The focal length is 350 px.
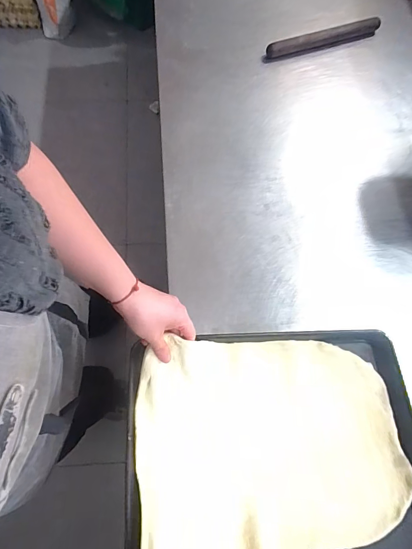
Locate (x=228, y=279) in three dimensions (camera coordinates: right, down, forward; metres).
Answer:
(0.037, 0.006, 0.598)

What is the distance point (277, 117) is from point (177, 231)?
33.6 centimetres

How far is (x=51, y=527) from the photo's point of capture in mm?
1032

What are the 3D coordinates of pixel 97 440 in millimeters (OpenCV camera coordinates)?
(-371, 564, 1180)

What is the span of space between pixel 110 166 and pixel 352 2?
1.308 meters

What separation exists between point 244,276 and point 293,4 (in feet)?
2.377

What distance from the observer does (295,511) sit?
1.671 ft

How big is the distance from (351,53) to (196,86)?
1.228 ft

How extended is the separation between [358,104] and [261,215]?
36.4 cm

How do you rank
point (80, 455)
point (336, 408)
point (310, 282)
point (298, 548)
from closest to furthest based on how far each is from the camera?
1. point (298, 548)
2. point (336, 408)
3. point (310, 282)
4. point (80, 455)

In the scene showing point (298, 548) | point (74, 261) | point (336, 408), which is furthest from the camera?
point (336, 408)

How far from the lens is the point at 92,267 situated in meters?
0.382

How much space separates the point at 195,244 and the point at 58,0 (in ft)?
6.039

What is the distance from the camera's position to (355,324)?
1.964 ft

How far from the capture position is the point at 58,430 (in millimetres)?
404

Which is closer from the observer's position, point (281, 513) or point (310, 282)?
point (281, 513)

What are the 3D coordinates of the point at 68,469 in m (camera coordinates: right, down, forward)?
(-0.455, 0.642, 1.137)

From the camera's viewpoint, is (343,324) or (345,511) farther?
(343,324)

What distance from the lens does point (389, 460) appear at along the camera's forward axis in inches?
20.55

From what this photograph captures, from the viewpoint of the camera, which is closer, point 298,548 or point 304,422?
point 298,548

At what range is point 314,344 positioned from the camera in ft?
1.859

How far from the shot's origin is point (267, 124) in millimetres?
724

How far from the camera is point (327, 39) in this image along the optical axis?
812 millimetres
